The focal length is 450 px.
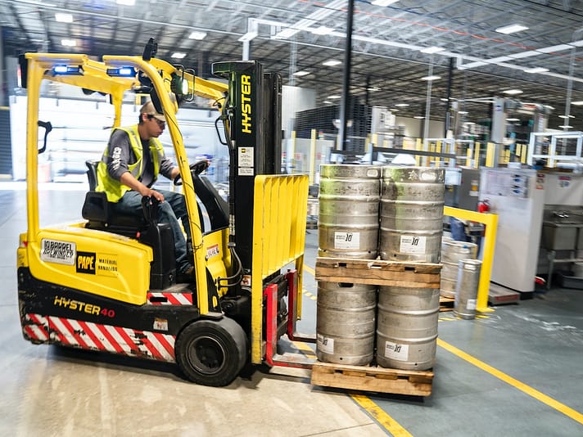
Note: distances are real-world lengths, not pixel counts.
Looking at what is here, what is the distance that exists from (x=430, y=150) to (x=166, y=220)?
1863cm

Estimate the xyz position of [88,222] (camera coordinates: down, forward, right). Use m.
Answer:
(0.03, 4.18, -1.89)

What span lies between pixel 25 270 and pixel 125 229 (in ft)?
2.99

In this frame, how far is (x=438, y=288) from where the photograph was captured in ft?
11.5

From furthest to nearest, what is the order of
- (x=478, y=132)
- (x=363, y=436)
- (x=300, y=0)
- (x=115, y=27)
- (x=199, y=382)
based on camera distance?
(x=115, y=27) → (x=300, y=0) → (x=478, y=132) → (x=199, y=382) → (x=363, y=436)

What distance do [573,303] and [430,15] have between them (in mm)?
9704

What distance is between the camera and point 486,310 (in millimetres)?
6028

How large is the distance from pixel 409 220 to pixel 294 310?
4.52 ft

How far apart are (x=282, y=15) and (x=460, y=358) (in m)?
13.2

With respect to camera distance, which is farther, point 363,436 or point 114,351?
point 114,351

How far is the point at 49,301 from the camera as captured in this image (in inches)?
150

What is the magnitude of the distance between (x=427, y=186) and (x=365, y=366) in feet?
4.90

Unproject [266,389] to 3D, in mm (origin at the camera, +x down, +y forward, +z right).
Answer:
(1361, 3608, -199)

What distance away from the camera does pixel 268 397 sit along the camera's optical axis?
11.4 ft

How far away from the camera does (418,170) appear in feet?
11.4

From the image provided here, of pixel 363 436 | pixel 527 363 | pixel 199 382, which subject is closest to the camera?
pixel 363 436

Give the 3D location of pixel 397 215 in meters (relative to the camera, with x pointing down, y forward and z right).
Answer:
(-0.02, 3.53, 0.83)

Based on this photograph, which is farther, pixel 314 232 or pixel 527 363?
pixel 314 232

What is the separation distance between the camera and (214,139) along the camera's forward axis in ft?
72.0

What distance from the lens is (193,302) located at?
359 cm

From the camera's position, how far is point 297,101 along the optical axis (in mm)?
17753

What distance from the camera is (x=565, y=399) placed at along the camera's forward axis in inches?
146

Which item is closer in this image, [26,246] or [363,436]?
[363,436]
